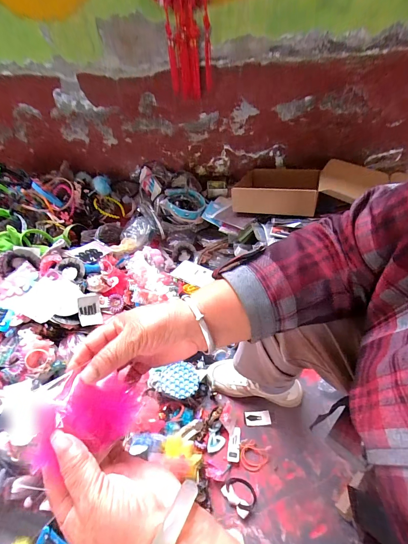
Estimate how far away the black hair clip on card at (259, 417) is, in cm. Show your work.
Edges: (244, 419), (270, 417)
Real span ≈ 6.4 cm
Span in pixels = √((270 - 244)² + (419 - 417)²) = 26 px
Focal length ≈ 280 px
Distance from the camera = focal length × real span / span in pixels = 280 × 6.4 / 26 = 68.9 cm
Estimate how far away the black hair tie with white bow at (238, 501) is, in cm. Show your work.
Edges: (226, 481), (251, 513)
Real span ≈ 8.8 cm
Span in pixels = √((251 - 226)² + (513 - 481)²) = 41 px
Distance from the camera = focal length × real span / span in pixels = 280 × 8.8 / 41 = 60.1 cm
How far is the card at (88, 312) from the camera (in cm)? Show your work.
Edges: (90, 293), (90, 326)
Real span ≈ 9.0 cm
Span in pixels = 326 - 293 = 33 px
Distance from the camera = focal length × real span / span in pixels = 280 × 9.0 / 33 = 76.4 cm
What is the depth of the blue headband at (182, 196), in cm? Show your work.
Edges: (159, 204), (206, 204)
Real span ≈ 17.2 cm
Span in pixels = 206 - 159 = 47 px
Distance from the camera = focal length × real span / span in pixels = 280 × 17.2 / 47 = 102.5 cm
